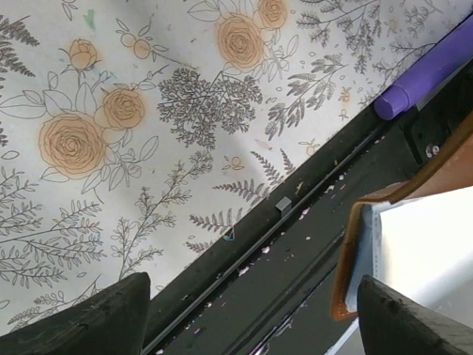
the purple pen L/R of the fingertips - Right
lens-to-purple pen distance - 39.3 cm
